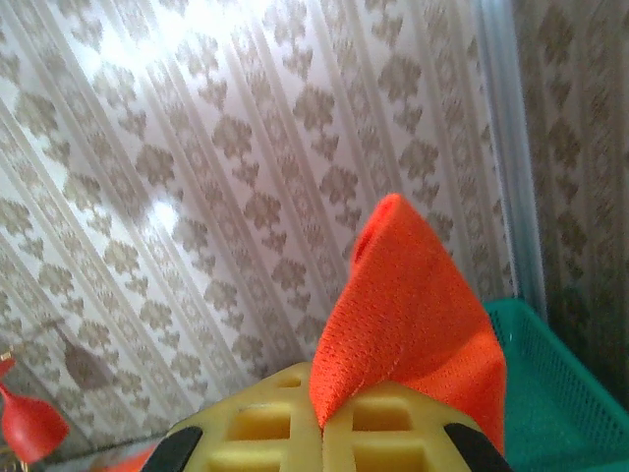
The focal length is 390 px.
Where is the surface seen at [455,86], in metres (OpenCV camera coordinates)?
(0.217, -0.235, 0.600)

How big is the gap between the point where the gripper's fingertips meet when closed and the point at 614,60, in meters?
0.462

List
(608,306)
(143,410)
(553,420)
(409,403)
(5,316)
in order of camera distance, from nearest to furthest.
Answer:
(409,403), (608,306), (553,420), (5,316), (143,410)

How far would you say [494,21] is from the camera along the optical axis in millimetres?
542

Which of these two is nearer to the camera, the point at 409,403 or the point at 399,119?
the point at 409,403

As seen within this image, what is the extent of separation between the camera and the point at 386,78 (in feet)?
1.952

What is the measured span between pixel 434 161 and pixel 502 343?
0.396m

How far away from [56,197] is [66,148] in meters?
0.091

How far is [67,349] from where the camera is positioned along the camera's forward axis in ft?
2.580

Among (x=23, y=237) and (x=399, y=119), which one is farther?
(x=23, y=237)

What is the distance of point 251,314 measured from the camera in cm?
76.2

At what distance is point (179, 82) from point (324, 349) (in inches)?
24.23

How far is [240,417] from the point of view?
6.8 centimetres

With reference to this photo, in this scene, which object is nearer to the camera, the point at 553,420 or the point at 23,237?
the point at 553,420

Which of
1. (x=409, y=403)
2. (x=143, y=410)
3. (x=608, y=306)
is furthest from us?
(x=143, y=410)

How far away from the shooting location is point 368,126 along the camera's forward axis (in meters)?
0.624

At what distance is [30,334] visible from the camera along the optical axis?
2.526ft

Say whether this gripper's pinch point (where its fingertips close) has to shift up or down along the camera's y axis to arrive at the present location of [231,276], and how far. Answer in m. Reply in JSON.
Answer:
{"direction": "down", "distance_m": 0.042}

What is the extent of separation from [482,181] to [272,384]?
667 millimetres

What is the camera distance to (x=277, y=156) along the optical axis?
641 millimetres

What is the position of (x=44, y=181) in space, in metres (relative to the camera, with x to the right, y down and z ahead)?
(-0.466, -0.093, 0.648)

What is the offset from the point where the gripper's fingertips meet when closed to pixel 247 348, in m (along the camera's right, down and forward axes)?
(-0.147, 0.198, 0.701)

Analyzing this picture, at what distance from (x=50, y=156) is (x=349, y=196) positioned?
1.657 ft

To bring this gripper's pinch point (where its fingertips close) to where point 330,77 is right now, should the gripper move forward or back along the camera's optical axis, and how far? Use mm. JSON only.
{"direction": "forward", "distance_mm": 500}

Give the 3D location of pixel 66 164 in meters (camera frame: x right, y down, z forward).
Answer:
(-0.421, -0.119, 0.637)

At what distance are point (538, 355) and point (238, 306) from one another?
1.830ft

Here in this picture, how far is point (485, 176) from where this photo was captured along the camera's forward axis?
0.661 m
